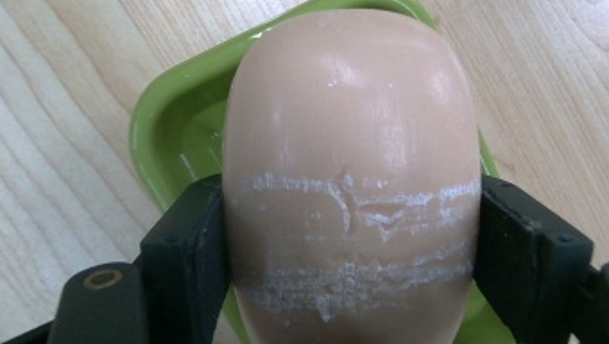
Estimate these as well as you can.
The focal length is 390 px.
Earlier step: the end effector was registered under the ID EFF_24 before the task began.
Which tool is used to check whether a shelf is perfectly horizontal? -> A spirit level
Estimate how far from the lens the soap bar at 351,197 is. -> 7.2 cm
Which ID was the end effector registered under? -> The end effector was registered under the ID EFF_24.
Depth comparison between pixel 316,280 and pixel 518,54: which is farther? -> pixel 518,54
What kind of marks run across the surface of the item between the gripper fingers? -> Whitish, cracked, flaky lines
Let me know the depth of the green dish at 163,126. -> 11.0 cm
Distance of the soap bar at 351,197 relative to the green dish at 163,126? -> 6.3 cm
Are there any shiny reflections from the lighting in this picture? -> Yes, soft bright highlights show on the smooth upper part of the held item.
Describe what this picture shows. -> Black gripper fingers are on either side of a rounded tan object that looks like a bar of soap, above a green dish on a pale wood-grain surface.
